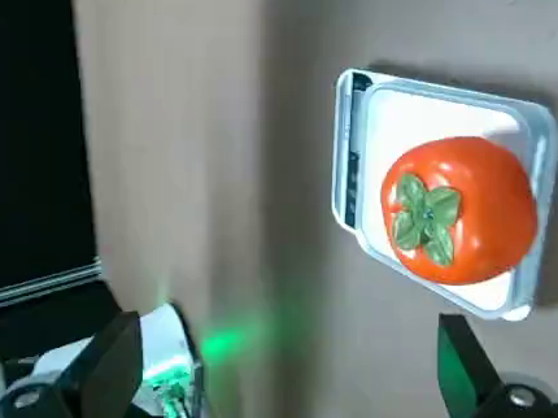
Width of the tomato please. (in cm) No need to be exact. Reply in plain English. -> The tomato: about 8 cm.
Range to the tomato (cm)? No need to be exact. Reply in plain English. -> About 25 cm.
